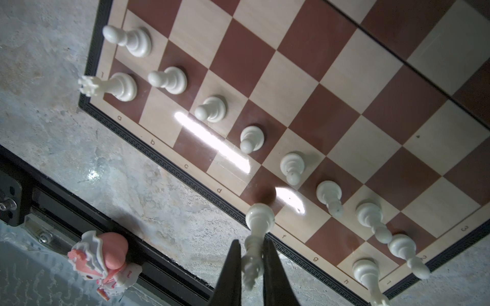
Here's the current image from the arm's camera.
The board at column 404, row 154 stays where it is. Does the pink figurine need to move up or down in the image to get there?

up

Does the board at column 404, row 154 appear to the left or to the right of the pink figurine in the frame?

right

